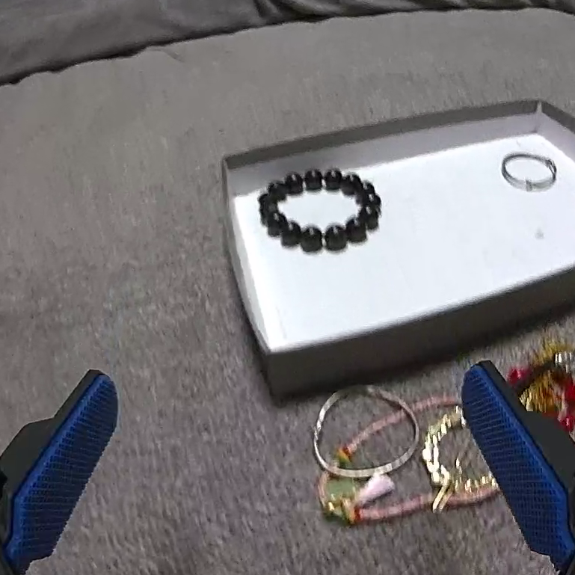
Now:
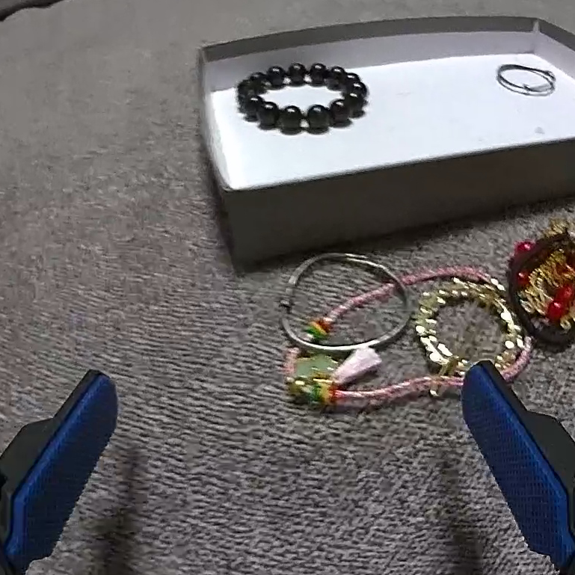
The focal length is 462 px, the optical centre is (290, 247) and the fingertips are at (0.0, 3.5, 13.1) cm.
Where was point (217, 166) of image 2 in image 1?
[252, 308]
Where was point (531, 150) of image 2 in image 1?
[525, 289]
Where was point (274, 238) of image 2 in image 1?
[304, 379]
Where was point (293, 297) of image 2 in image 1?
[322, 428]
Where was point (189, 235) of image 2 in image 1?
[228, 362]
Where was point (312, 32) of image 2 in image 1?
[327, 137]
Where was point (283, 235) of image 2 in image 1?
[312, 377]
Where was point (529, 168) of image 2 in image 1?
[524, 298]
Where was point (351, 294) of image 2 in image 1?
[370, 422]
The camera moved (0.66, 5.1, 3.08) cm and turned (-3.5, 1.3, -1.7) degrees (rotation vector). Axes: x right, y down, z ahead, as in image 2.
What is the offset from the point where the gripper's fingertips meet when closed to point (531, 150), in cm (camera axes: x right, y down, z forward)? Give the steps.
In image 1: (525, 289)
Lens distortion: too large to triangulate
Depth by eye ≈ 17.3 cm
Right of the camera ≈ 10.1 cm
Down from the camera ≈ -4.1 cm
Offset = (right, down, depth) - fingertips = (10.1, -4.1, 17.3) - (0.0, 3.5, 13.1) = (10.1, -7.6, 4.2) cm
Would the fingertips close on that exact spot? no
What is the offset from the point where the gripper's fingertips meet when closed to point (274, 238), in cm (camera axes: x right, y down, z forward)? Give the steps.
In image 1: (304, 379)
Lens distortion: small
Corrected for the turn = (304, 379) rotated by (3.5, -1.3, 1.7) degrees = (290, 349)
Shift in y = 349 - 238 = 111 px
Pixels from centre = 349 - 247 = 102 px
Depth = (focal length × move down - pixels from centre × move ahead) / shift = (462 × 5.1 - 102 × 3.08) / 111 = (2356.2 - 314.16) / 111 = 2042.04 / 111 = 18.4 cm
Right of the camera = (x - centre x) × depth / focal length = (274 - 290) × 18.4 / 462 = -0.6 cm
Down from the camera = (y - centre y) × depth / focal length = (238 - 247) × 18.4 / 462 = -0.4 cm
Offset = (right, down, depth) - fingertips = (-0.6, -0.4, 18.4) - (0.0, 3.5, 13.1) = (-0.6, -3.9, 5.3) cm
Would the fingertips close on that exact spot? no
